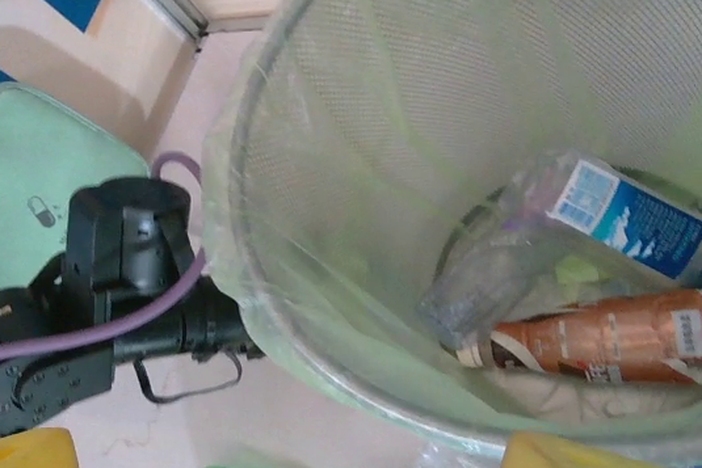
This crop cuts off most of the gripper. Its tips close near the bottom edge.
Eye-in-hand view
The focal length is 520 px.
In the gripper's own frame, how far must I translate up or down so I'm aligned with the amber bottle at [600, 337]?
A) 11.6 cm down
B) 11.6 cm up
A)
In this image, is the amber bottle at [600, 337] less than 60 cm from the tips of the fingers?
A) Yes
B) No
A)
